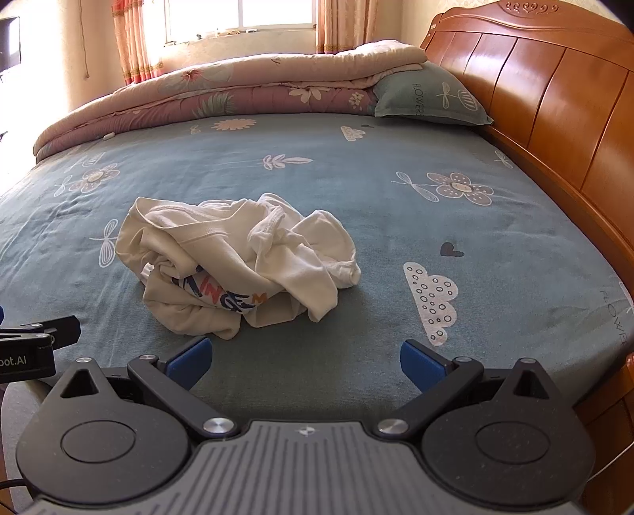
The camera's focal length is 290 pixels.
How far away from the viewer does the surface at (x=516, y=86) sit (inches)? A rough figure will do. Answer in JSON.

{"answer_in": 25}

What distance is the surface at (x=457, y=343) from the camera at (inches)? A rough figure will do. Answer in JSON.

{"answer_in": 12}

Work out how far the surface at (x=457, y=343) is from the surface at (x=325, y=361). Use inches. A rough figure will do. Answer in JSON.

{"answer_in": 6}

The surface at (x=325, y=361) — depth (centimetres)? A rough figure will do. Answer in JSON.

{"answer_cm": 30}

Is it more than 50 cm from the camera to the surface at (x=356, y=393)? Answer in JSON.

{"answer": false}

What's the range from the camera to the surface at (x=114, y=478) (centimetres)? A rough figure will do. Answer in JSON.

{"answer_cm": 3}

